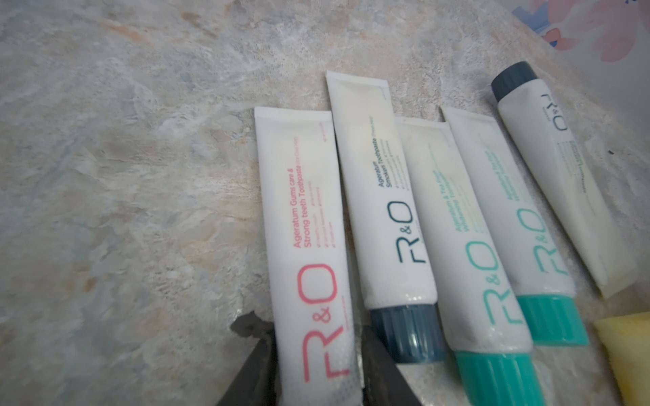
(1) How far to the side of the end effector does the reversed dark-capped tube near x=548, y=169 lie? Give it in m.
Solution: The lateral shift required before the jaws line up with the reversed dark-capped tube near x=548, y=169 is 0.169 m to the right.
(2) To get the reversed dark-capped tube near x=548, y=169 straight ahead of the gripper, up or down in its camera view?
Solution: To be aimed dead at the reversed dark-capped tube near x=548, y=169, I should move in my camera view up.
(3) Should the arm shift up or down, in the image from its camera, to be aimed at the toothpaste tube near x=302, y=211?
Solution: To line up on the toothpaste tube near x=302, y=211, the camera view shows the gripper should go up.
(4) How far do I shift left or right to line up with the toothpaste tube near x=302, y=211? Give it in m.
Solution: Seen from the wrist camera, the toothpaste tube near x=302, y=211 is offset from the fingertips by 0.009 m to the left.
